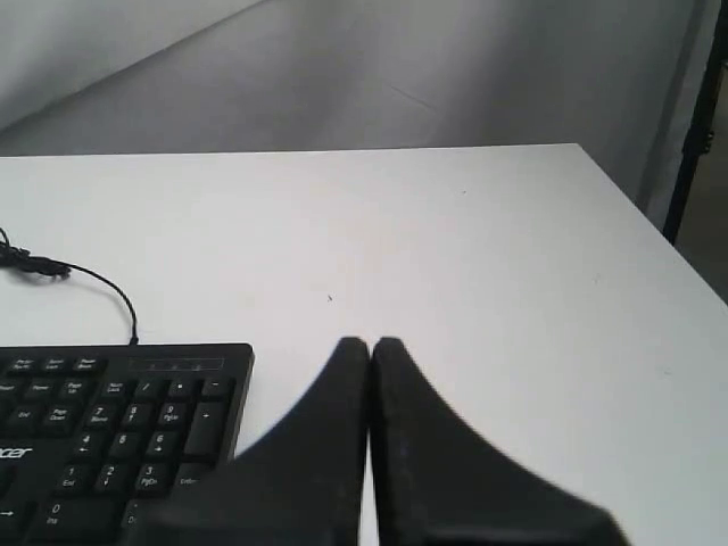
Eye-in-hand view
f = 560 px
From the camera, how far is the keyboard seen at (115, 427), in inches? 12.0 in
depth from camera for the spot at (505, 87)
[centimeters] 87.1 cm
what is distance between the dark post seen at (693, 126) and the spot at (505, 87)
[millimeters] 282 mm
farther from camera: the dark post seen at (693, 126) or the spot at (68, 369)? The dark post seen at (693, 126)
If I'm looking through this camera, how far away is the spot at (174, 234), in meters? 0.515 m
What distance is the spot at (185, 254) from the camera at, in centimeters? 48.7 cm
